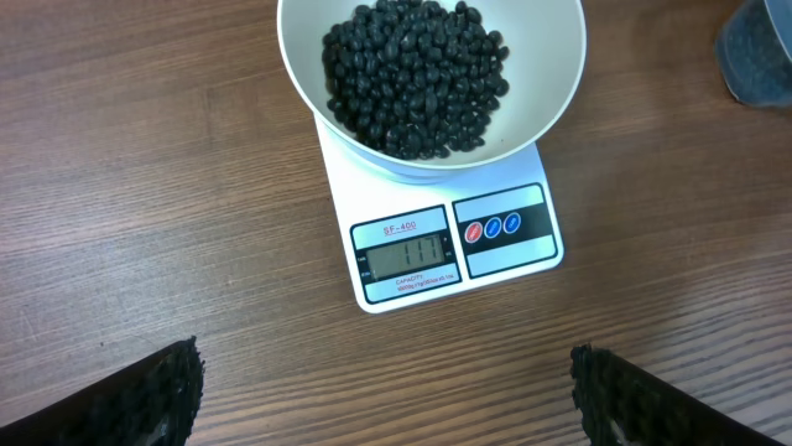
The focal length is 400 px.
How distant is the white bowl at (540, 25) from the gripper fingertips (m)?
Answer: 0.242
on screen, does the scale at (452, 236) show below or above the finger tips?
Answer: above
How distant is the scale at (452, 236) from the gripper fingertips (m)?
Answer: 0.190
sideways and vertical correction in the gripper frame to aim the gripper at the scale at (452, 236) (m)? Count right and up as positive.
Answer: [0.038, -0.058]
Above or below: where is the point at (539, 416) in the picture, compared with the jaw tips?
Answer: below
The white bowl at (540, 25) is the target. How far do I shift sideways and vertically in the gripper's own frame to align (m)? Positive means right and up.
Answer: [0.090, 0.074]
